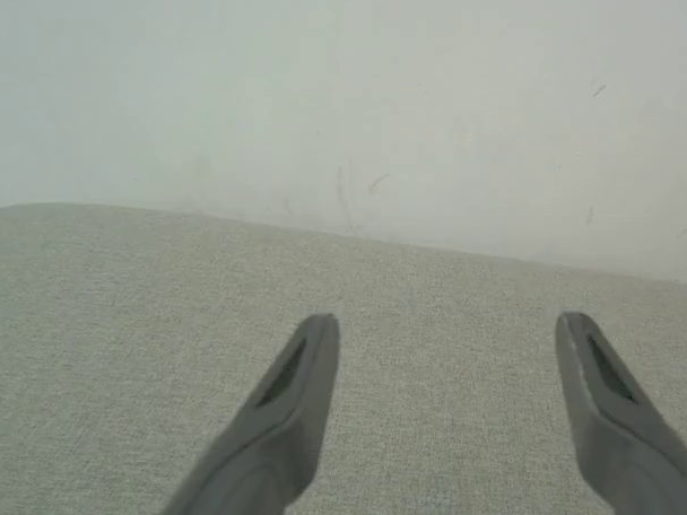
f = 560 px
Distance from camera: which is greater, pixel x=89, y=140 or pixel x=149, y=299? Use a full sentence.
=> Between pixel x=149, y=299 and pixel x=89, y=140, the one that lies farther from the camera is pixel x=89, y=140.
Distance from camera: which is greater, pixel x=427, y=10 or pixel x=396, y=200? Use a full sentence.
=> Between pixel x=396, y=200 and pixel x=427, y=10, the one that lies farther from the camera is pixel x=396, y=200.
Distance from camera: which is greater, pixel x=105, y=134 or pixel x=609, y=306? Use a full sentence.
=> Between pixel x=609, y=306 and pixel x=105, y=134, the one that lies farther from the camera is pixel x=105, y=134.
